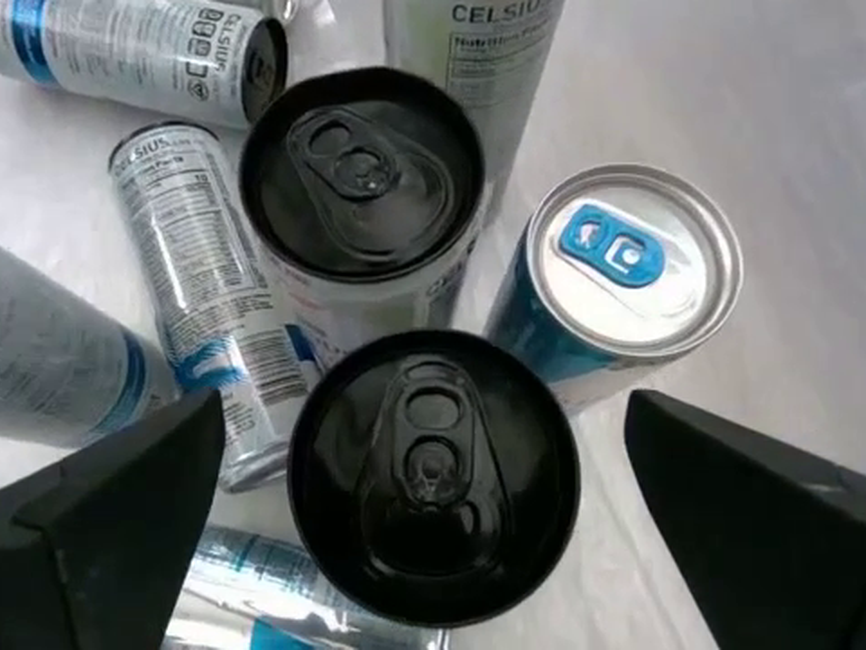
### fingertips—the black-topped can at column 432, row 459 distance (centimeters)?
0.7cm.

